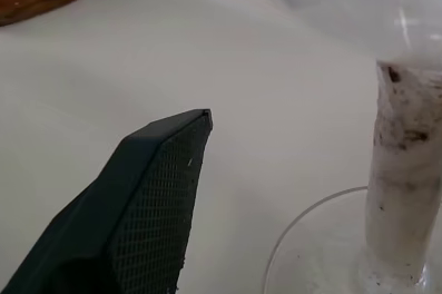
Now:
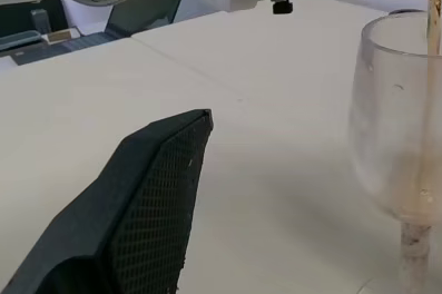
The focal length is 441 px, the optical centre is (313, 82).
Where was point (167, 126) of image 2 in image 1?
on the gripper
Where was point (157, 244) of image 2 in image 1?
on the gripper
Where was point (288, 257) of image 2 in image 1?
hidden
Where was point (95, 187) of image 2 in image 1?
on the gripper
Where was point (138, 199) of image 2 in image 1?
on the gripper
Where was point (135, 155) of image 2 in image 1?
on the gripper
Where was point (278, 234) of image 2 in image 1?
[125, 129]
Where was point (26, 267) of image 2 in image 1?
on the gripper
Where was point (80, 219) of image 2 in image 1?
on the gripper
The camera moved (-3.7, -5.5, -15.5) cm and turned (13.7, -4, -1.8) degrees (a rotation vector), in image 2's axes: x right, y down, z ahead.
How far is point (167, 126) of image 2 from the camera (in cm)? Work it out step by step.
In image 1: it moves with the camera, so can't triangulate
Depth by eye ≈ 8.3 cm
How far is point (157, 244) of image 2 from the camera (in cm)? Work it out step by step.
In image 1: it moves with the camera, so can't triangulate
Depth by eye ≈ 6.9 cm
